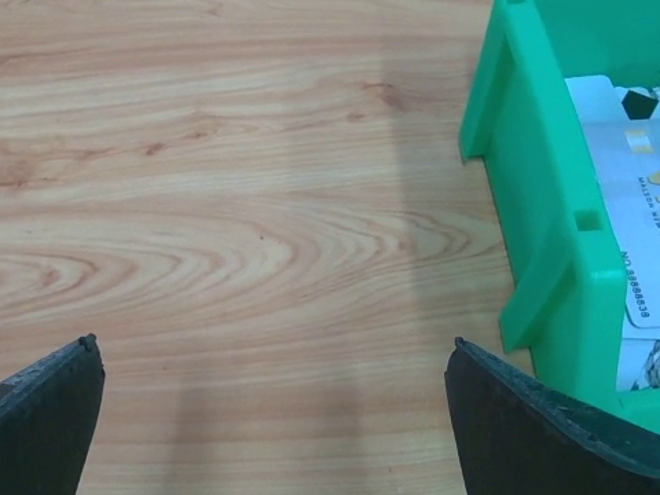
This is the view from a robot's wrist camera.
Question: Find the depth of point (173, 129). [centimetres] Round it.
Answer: 28 cm

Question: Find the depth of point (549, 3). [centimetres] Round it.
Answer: 24 cm

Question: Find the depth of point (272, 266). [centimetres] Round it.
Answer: 24 cm

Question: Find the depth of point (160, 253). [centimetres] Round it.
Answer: 25 cm

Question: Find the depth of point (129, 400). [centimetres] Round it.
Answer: 21 cm

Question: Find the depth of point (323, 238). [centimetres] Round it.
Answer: 25 cm

